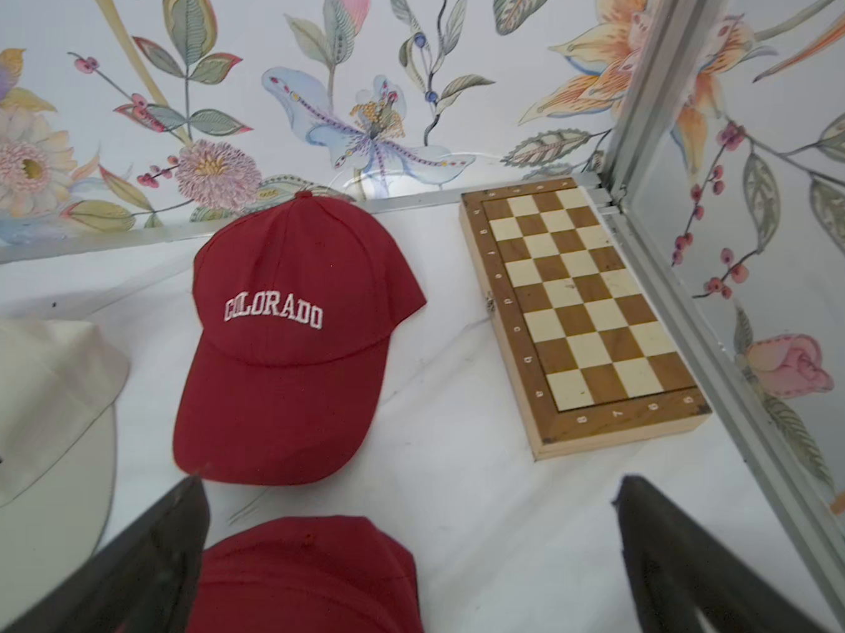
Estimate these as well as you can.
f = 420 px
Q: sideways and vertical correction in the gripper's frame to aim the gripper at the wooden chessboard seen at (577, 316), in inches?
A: 5.2 inches to the right, then 3.8 inches down.
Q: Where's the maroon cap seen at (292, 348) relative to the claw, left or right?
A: Left.
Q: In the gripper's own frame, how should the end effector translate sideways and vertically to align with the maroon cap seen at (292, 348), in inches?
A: 3.6 inches to the left, then 4.0 inches down.
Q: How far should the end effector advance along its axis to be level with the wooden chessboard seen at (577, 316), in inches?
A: About 8.8 inches.
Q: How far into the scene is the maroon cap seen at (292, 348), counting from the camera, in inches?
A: About 12.3 inches.
